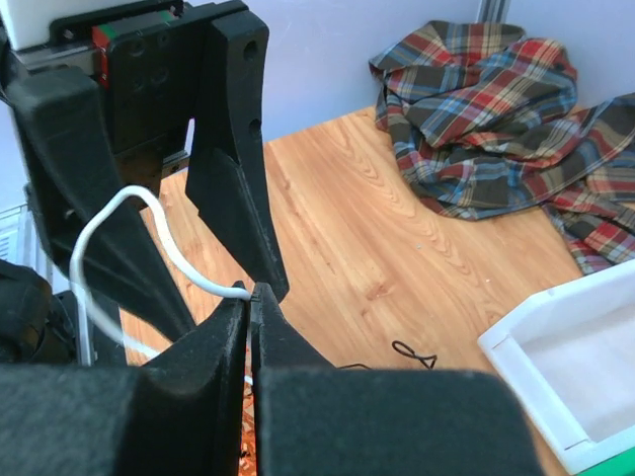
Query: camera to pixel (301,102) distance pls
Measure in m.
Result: Roughly 0.718 meters
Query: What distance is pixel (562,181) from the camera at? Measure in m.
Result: Roughly 0.547 meters
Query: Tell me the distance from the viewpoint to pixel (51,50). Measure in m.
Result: Roughly 0.123 meters
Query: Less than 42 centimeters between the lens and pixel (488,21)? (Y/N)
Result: N
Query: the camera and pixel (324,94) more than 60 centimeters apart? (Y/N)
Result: Y
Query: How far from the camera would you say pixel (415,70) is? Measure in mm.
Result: Roughly 660 millimeters
